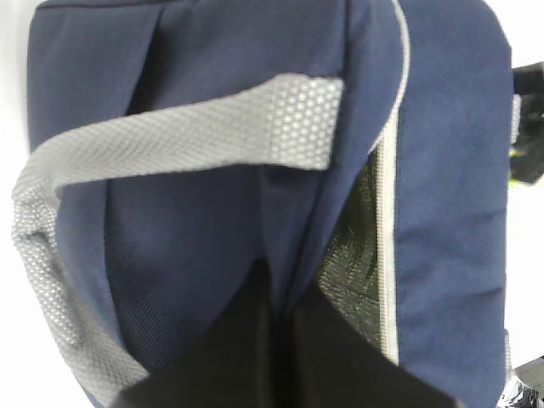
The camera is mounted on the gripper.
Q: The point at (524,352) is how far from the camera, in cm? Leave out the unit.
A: 50.8
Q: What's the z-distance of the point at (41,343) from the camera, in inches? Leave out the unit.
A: 12.0
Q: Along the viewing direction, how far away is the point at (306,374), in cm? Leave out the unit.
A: 6.6
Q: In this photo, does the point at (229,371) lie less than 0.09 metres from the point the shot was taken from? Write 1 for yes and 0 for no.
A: 1
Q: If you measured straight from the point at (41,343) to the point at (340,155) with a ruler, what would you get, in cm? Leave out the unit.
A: 30.6
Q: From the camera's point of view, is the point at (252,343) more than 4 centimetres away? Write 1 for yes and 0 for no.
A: 1
